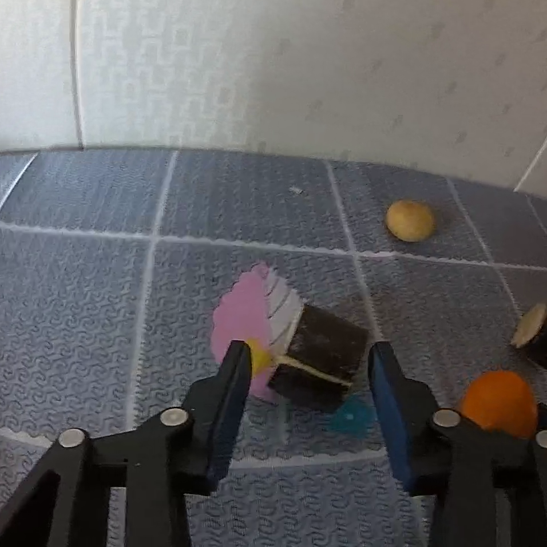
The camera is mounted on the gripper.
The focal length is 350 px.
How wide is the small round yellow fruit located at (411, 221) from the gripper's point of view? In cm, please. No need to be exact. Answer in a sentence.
It's about 3 centimetres across.
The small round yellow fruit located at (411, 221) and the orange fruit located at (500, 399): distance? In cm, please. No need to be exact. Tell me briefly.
Just about 11 centimetres.
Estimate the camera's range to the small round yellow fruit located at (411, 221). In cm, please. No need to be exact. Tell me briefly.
Around 20 centimetres.
